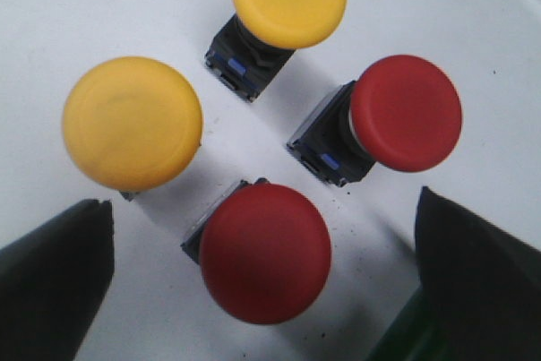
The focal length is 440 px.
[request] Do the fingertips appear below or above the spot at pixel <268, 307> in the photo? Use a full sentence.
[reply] The fingertips appear above the spot at pixel <268, 307> in the photo.
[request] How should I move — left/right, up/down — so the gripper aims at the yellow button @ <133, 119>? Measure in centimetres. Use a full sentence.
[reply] Depth aside, aligning with the yellow button @ <133, 119> needs a move of 4 centimetres left and 3 centimetres up.
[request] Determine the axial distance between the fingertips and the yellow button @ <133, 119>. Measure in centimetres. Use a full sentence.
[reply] In the pointing direction, the distance still to close between the jaws and the yellow button @ <133, 119> is 2 centimetres.
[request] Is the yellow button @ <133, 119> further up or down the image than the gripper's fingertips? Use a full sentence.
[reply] In the image, the yellow button @ <133, 119> appears further up.
